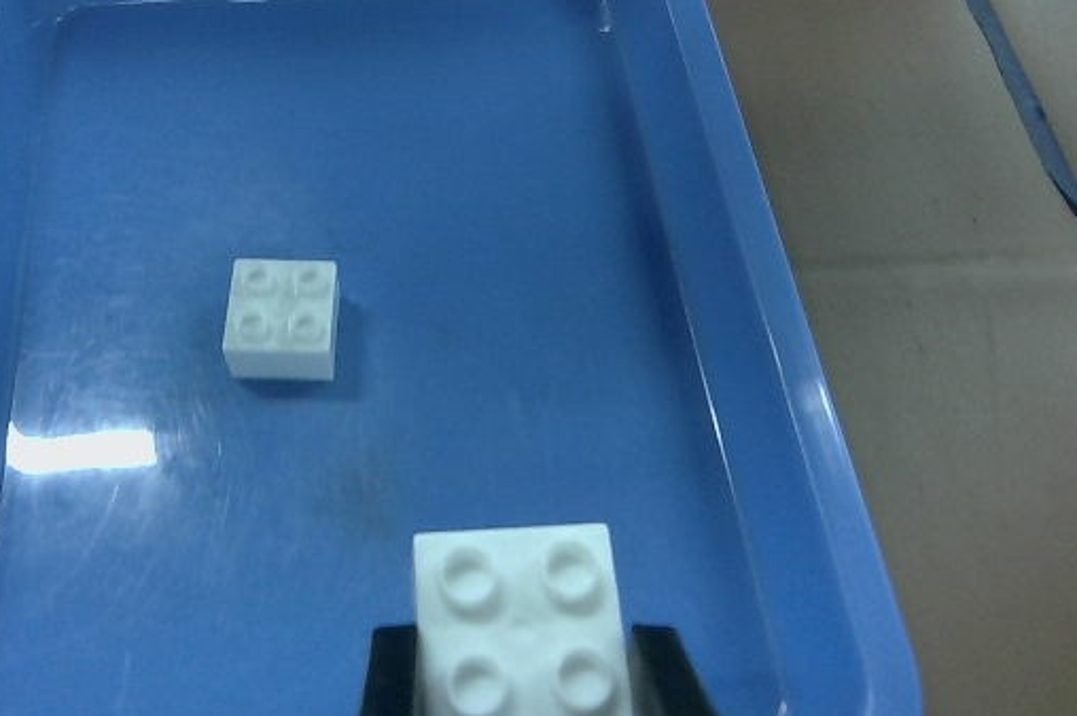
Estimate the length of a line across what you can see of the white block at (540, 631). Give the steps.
Actual span ≈ 3.1 cm
Endpoints: (421, 641), (622, 625)
Span in the image = √((622 − 421)² + (641 − 625)²) = 202 px
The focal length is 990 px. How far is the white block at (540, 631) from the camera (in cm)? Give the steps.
Depth = focal length × actual span ÷ span in the image = 990 × 3.1 ÷ 202 = 15.2 cm
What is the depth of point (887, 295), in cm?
33.4
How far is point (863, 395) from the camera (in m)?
0.315
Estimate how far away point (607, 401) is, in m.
0.309
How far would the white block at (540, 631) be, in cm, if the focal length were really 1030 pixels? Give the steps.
Depth = focal length × actual span ÷ span in the image = 1030 × 3.1 ÷ 202 = 15.8 cm
